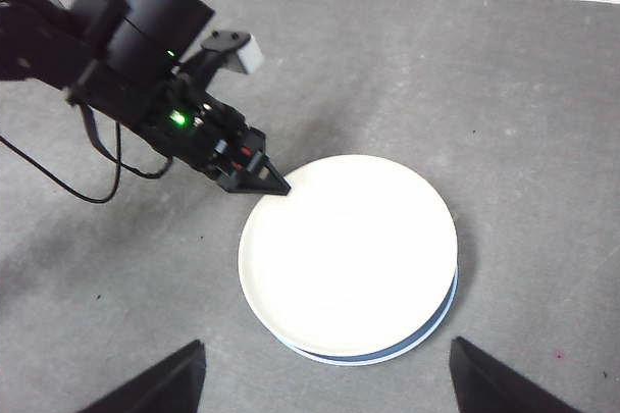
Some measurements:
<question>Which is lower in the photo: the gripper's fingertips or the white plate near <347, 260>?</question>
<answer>The gripper's fingertips.</answer>
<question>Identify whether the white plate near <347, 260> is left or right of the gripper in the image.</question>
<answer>Right.</answer>
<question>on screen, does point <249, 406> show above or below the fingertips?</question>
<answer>Below.</answer>
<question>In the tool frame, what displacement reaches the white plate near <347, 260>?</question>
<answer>1.8 cm right, 10.0 cm down and 29.3 cm forward.</answer>
